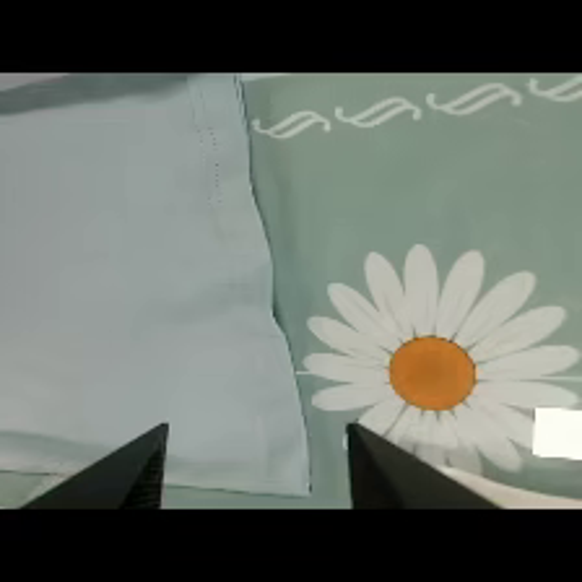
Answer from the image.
Q1. Tell me how far into the scene the spot at pixel (362, 448) sits, measured from the camera. [centimetres]
A1. 17.5

Q2. How much farther from the viewer is the spot at pixel (170, 414) than the spot at pixel (570, 240) (centimetres)?
A2. 10.0

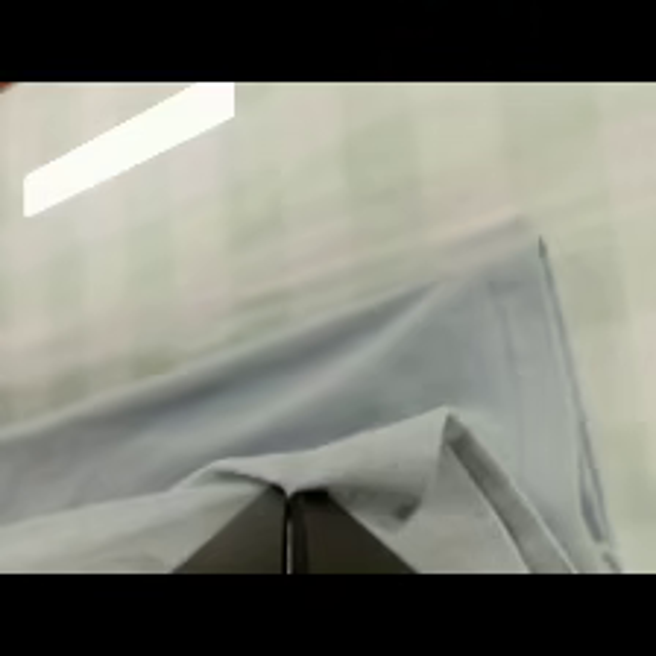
Q3. Tell me how far into the scene the spot at pixel (262, 273) sits, measured from the camera. [centimetres]
A3. 36.2

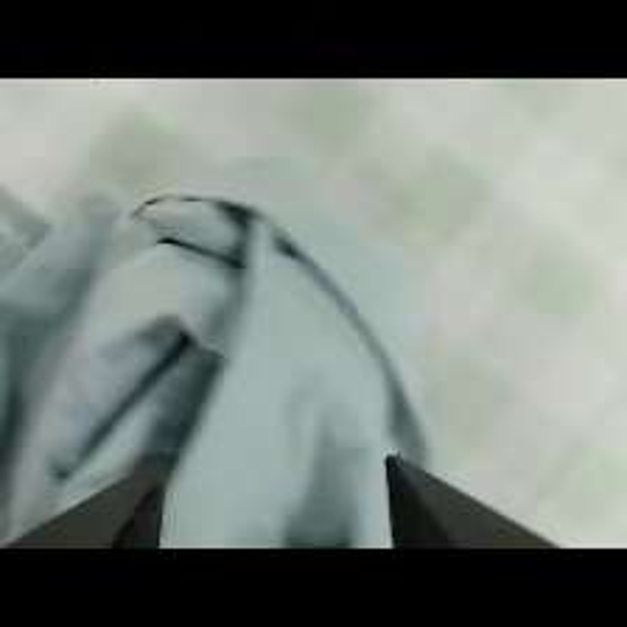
Q4. Tell me how far into the scene the spot at pixel (544, 121) sits, measured from the camera. [centimetres]
A4. 33.0

